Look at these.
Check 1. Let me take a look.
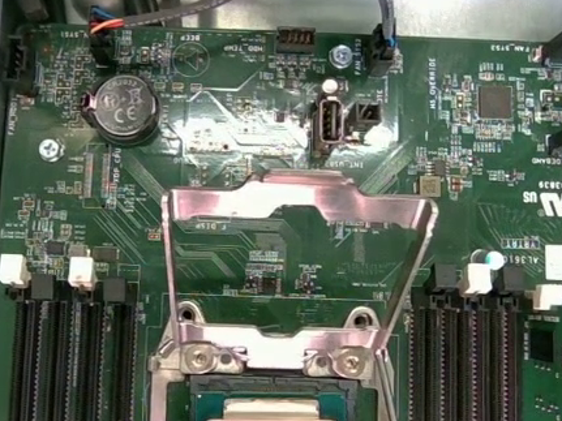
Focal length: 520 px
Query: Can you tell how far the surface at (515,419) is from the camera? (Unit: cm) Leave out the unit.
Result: 16.0
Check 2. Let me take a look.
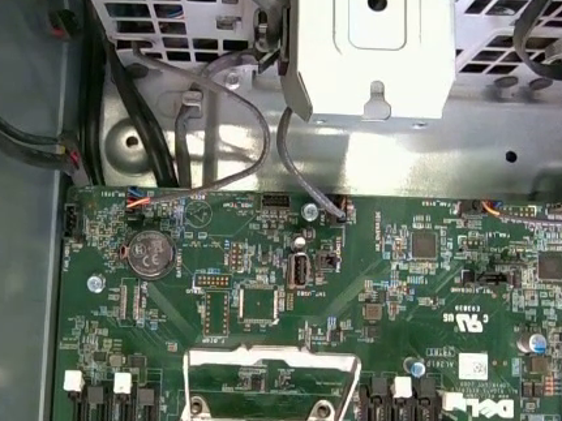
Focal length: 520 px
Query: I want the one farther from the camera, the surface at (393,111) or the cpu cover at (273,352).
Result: cpu cover at (273,352)
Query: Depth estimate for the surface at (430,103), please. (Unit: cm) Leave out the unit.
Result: 16.2
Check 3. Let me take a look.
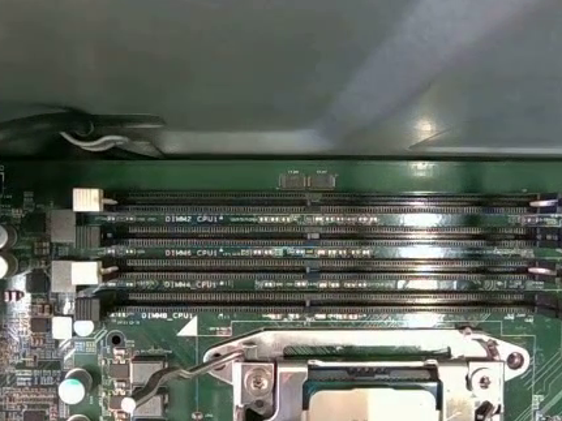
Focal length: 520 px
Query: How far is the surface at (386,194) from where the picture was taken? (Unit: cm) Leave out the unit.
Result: 16.4
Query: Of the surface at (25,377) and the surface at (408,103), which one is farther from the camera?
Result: surface at (25,377)
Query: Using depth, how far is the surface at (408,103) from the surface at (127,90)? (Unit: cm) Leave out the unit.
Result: 5.6
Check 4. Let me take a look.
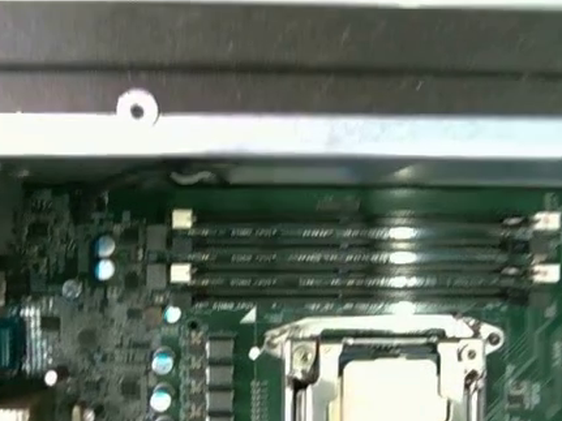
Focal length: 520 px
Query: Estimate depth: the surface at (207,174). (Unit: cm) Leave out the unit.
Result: 19.3
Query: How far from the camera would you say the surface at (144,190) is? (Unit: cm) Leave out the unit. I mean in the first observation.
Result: 16.5
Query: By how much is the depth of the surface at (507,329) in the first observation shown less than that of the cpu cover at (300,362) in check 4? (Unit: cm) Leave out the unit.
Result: 4.2
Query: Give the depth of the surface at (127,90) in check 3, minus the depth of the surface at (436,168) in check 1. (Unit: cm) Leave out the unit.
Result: -7.4
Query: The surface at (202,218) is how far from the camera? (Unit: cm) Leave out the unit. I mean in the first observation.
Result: 16.3
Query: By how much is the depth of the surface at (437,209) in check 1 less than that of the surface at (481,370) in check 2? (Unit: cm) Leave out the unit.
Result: 6.0
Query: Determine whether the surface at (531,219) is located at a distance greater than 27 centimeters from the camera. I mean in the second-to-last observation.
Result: No.
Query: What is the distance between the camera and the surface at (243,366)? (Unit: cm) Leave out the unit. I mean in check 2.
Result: 22.2
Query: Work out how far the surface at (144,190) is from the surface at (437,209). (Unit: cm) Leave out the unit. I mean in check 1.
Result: 9.5
